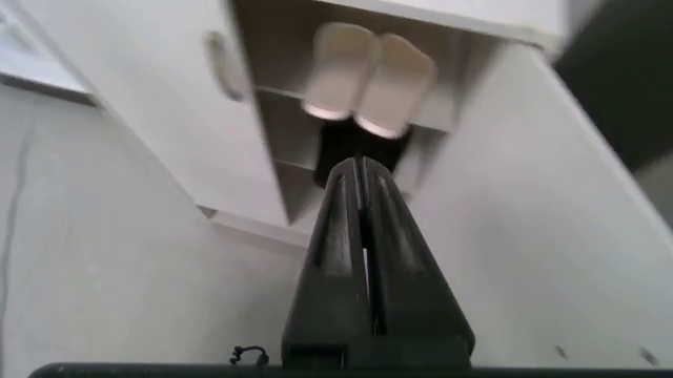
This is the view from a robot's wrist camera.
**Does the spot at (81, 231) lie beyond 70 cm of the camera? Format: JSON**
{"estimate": true}

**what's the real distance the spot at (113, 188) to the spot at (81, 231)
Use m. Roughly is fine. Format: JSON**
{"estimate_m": 0.16}

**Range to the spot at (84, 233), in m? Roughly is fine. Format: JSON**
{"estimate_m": 1.04}

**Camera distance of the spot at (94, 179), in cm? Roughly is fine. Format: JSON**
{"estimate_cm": 111}

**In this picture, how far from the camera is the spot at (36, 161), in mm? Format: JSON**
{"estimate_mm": 1152}

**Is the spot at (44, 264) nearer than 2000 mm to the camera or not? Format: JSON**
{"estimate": true}

